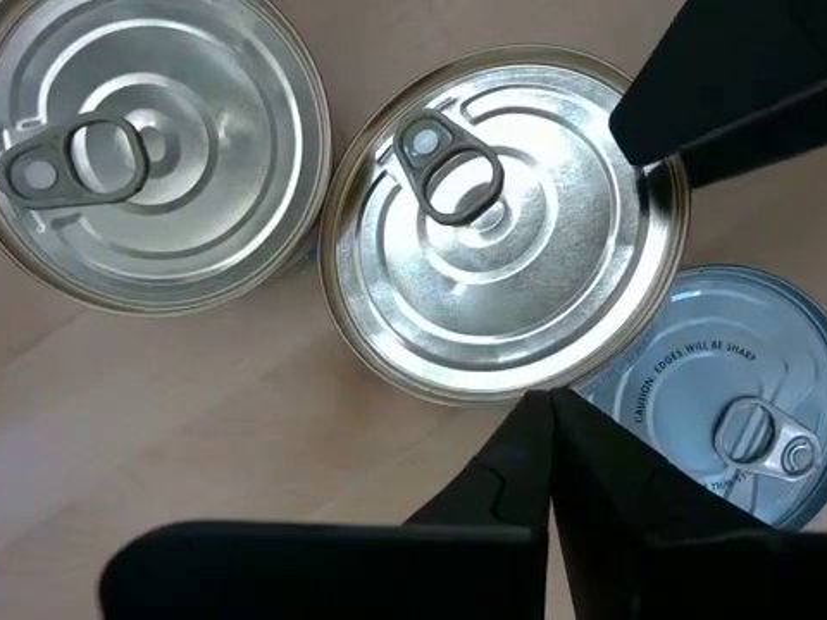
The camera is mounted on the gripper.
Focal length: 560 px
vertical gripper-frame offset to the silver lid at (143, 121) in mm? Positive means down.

-54

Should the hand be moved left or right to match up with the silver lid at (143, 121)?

left

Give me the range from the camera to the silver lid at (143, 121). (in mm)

141

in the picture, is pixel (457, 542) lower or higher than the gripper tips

lower

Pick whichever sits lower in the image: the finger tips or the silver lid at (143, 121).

the finger tips

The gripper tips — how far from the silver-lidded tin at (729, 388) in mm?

87

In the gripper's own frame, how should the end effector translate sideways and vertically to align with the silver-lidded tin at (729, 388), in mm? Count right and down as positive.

65, 22

